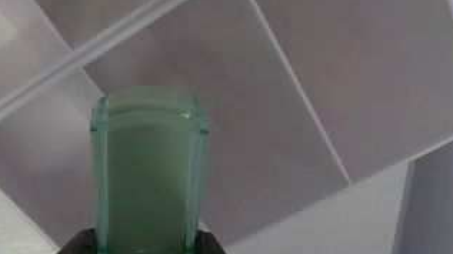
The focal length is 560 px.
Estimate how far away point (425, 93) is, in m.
0.204
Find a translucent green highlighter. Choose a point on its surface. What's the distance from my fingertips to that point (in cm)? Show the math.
Where the fingertips would meet: at (144, 244), depth ~ 14.9 cm
Translucent green highlighter: at (149, 130), depth ~ 12.9 cm
Ahead = object depth - fingertip depth = 12.9 - 14.9 = -2.0 cm
Right of the fingertips ~ 0.2 cm
Down from the fingertips ~ -2.9 cm
Straight-line distance = sqrt(ahead**2 + right**2 + down**2) = sqrt((-2.0)**2 + 0.2**2 + (-2.9)**2) = 3.5 cm
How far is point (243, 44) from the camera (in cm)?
18.9
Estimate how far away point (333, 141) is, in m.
0.221
